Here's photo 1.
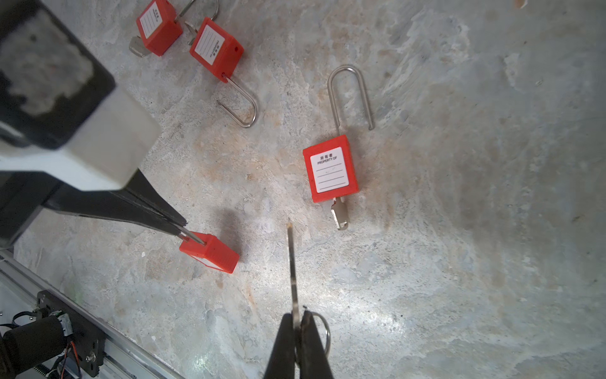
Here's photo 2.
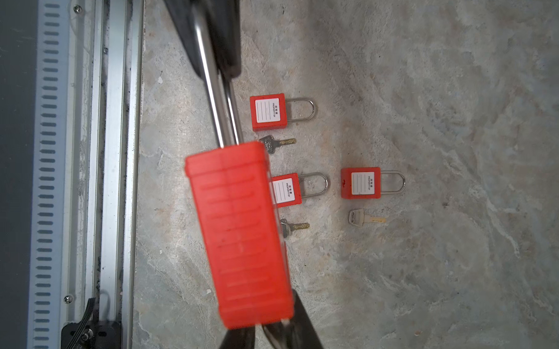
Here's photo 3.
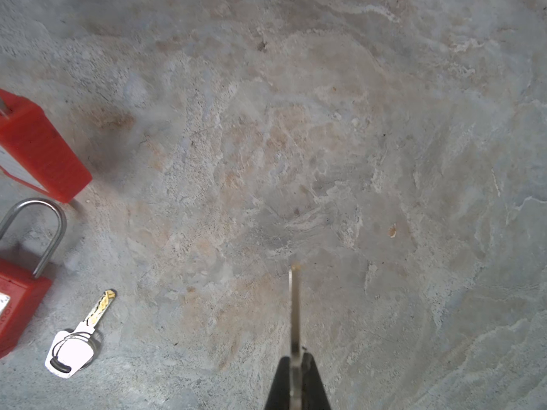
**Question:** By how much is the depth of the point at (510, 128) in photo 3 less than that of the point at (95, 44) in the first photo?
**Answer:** 2.8 inches.

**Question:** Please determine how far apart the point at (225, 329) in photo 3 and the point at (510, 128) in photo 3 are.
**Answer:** ~12.9 inches.

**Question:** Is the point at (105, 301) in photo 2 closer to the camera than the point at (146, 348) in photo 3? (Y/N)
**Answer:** N.

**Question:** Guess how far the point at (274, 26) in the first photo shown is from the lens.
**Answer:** ~8.4 inches.

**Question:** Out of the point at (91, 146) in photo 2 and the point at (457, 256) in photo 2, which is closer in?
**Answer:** The point at (91, 146) in photo 2.

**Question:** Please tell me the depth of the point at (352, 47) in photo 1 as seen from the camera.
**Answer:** ~7.4 inches.

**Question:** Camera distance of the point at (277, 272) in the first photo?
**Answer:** ~8.8 inches.

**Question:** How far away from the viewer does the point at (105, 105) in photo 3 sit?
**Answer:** ~7.4 inches.

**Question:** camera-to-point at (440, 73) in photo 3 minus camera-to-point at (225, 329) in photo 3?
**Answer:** ~2.4 inches.

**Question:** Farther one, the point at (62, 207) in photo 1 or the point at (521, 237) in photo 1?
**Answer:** The point at (521, 237) in photo 1.

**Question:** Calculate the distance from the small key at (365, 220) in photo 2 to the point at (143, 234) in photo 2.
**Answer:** ~12.2 inches.

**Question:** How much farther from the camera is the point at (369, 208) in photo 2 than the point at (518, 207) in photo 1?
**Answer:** 6.0 inches.

